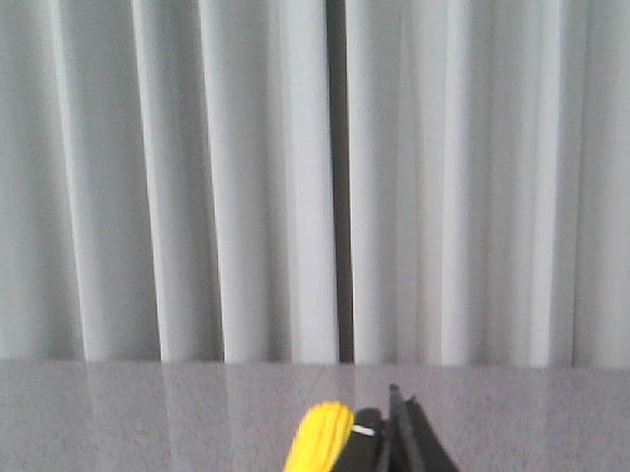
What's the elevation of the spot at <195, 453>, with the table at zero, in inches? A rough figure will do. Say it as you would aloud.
Zero inches.
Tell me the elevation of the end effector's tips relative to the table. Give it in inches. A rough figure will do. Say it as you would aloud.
Eight inches.
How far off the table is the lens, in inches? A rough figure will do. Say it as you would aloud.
Ten inches.
